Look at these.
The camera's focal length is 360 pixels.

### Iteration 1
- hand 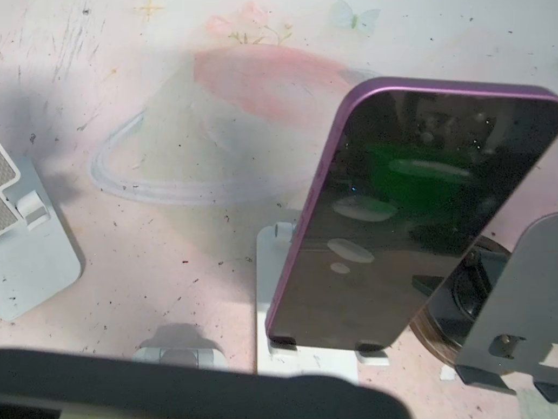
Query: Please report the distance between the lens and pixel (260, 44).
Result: approximately 33.9 centimeters
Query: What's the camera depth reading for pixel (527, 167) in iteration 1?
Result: approximately 15.5 centimeters
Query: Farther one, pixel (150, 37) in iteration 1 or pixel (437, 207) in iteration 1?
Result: pixel (150, 37) in iteration 1

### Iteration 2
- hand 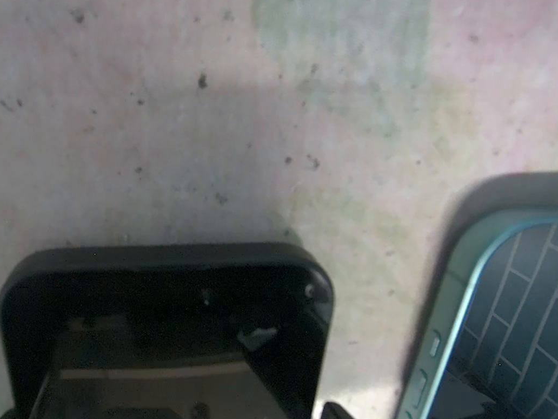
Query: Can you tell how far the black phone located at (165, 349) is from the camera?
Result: approximately 7.7 centimeters

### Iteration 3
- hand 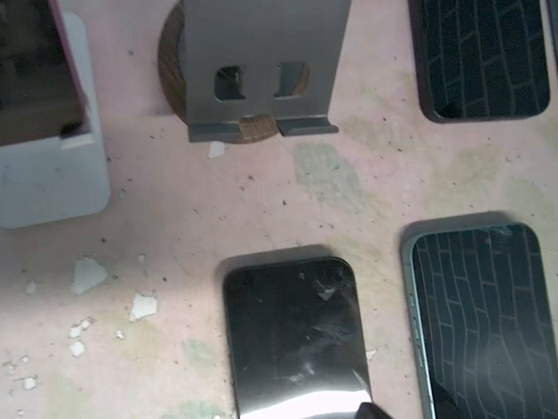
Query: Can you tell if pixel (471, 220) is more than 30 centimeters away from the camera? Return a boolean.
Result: false
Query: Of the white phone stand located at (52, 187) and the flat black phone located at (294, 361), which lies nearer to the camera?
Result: the white phone stand
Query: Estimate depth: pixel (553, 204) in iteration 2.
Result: approximately 10.6 centimeters
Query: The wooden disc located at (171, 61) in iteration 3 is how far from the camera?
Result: approximately 19.3 centimeters
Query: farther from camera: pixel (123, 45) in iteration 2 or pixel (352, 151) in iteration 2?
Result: pixel (352, 151) in iteration 2
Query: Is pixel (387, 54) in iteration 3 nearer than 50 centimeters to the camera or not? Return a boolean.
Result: true
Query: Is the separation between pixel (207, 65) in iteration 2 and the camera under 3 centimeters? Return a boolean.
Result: false
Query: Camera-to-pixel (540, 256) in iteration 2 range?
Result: approximately 10.6 centimeters
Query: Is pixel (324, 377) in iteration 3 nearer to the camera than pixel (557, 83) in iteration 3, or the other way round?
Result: pixel (324, 377) in iteration 3
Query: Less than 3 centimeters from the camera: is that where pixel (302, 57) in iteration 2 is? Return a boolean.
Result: false
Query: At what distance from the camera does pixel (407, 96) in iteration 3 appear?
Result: approximately 24.3 centimeters
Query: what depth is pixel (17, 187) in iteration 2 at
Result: approximately 6.0 centimeters
